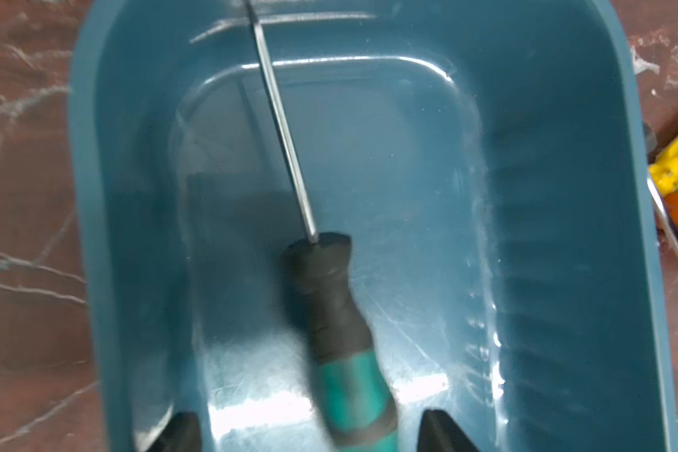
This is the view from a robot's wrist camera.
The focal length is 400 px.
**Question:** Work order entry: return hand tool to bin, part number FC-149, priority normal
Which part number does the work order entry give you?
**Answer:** FC-149

**Question:** Question for the scene: gripper goes 0.05 metres ahead in its facing direction — is the storage box located at 570,219 still beyond it?
**Answer:** Yes

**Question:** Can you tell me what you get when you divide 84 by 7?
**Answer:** Dividing 84 by 7 gives 12.

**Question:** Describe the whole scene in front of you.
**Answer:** A blue plastic tray with rounded corners fills most of the view, and a screwdriver with a thin metal shaft and a black and green handle is in it. The tray sits on a brown, marble-patterned surface with pale veins. Dark gripper tips show at the bottom edge, and something yellow and orange is partly visible outside the tray on the right.

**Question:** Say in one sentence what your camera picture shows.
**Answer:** A screwdriver with a black and green handle is in a blue plastic tray, which sits on a reddish-brown marbled surface.

**Question:** Which direction and how far sideways to align the fingertips with the storage box located at 570,219, in metres? A rough figure will do.
**Answer:** Right by 0.10 metres

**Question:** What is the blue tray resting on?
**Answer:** A reddish-brown marbled surface

